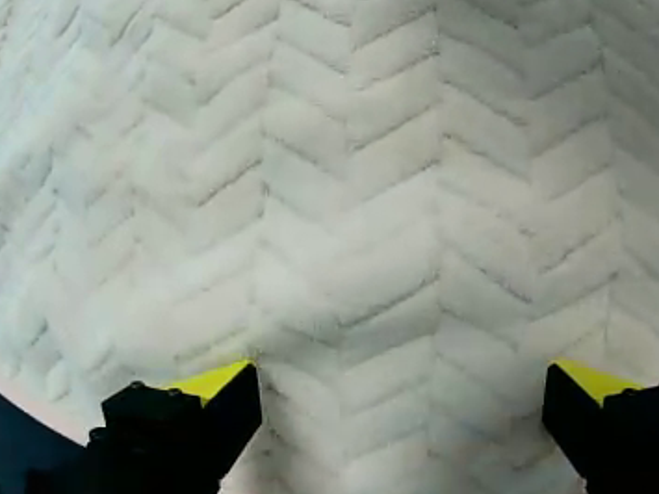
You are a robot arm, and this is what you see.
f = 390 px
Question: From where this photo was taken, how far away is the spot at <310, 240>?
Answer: Approx. 10.8 centimeters.

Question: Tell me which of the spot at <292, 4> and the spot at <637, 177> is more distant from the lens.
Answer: The spot at <292, 4>.

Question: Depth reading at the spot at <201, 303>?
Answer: Approx. 11.5 centimeters.

